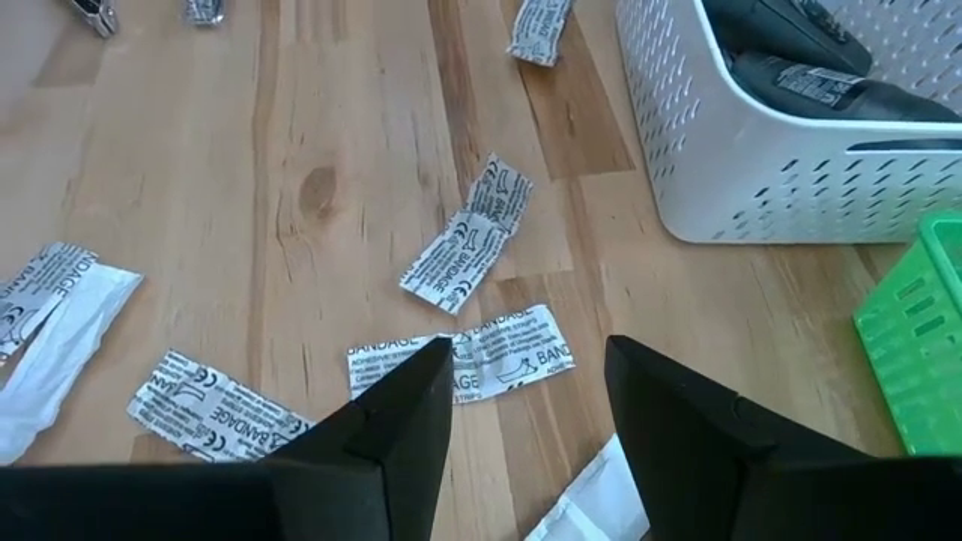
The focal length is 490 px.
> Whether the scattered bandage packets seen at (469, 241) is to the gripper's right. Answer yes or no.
no
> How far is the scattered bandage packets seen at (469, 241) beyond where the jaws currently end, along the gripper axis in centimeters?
around 11.0cm
